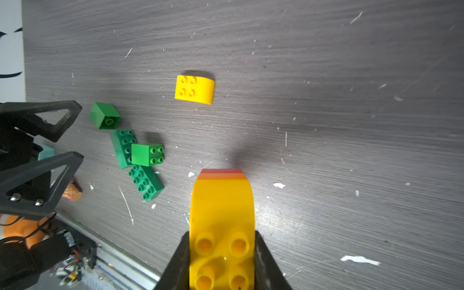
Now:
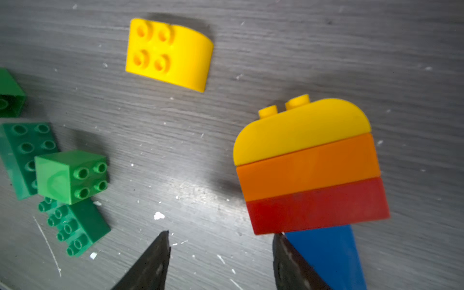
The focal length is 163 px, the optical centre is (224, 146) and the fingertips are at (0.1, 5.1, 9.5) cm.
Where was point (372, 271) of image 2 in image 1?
[301, 187]
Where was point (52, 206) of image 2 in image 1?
[136, 172]
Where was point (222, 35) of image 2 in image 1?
[218, 77]
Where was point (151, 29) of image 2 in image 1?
[186, 79]
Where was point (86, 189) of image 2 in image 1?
[155, 159]
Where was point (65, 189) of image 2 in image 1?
[146, 158]
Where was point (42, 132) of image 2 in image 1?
[130, 134]
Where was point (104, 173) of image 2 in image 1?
[162, 153]
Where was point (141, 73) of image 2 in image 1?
[182, 98]
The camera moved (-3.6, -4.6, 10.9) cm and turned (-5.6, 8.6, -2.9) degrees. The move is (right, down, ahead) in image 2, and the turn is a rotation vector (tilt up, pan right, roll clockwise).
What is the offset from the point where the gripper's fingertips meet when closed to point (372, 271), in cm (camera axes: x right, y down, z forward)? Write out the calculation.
Same point in image 1: (301, 187)
Lens distortion: small
With the camera's turn undone = (301, 187) rotated by (5.6, -8.6, 2.9) degrees = (270, 172)
Parallax in x = 270 - 372 = -102 px
Pixels from centre = 270 - 224 = 46 px
Depth = (focal length * move right - pixels from centre * move ahead) / parallax = (163 * (-3.6) - 46 * 10.9) / (-102) = (-586.8 - 501.4) / (-102) = -1088.2 / (-102) = 10.7 cm
Right of the camera ≈ 9.8 cm
Down from the camera ≈ 7.7 cm
Offset = (right, down, depth) - fingertips = (9.8, 7.7, 10.7) - (0.1, 5.1, 9.5) = (9.7, 2.6, 1.2) cm
Between the fingers? no
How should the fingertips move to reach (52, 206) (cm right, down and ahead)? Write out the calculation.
Same point in image 1: (136, 172)
Lens distortion: small
With the camera's turn undone = (136, 172) rotated by (5.6, -8.6, 2.9) degrees = (102, 152)
Parallax in y = 152 - 206 = -54 px
Pixels from centre = 152 - 146 = 6 px
Depth = (focal length * move down - pixels from centre * move ahead) / parallax = (163 * (-4.6) - 6 * 10.9) / (-54) = (-749.8 - 65.4) / (-54) = -815.2 / (-54) = 15.1 cm
Right of the camera ≈ -16.0 cm
Down from the camera ≈ 5.3 cm
Offset = (right, down, depth) - fingertips = (-16.0, 5.3, 15.1) - (0.1, 5.1, 9.5) = (-16.1, 0.2, 5.6) cm
Between the fingers? no
